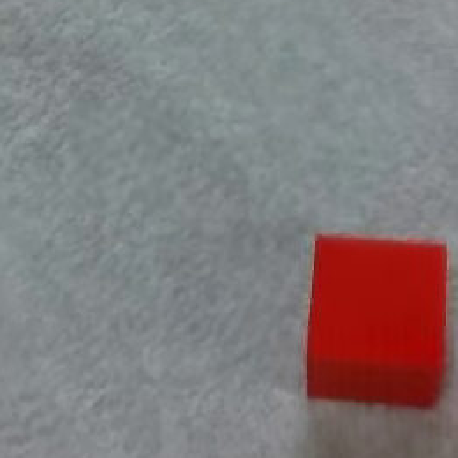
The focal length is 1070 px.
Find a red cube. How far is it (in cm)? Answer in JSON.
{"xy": [376, 317], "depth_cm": 29.9}
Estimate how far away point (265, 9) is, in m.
0.40
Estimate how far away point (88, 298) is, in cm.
35.1
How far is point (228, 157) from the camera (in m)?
0.37
